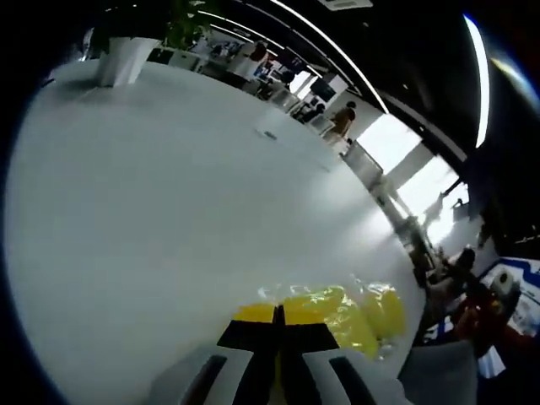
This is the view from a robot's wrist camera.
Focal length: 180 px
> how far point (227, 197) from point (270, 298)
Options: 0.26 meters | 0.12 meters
0.12 meters
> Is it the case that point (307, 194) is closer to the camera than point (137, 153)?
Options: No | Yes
No
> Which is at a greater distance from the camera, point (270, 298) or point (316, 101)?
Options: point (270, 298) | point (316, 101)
point (316, 101)
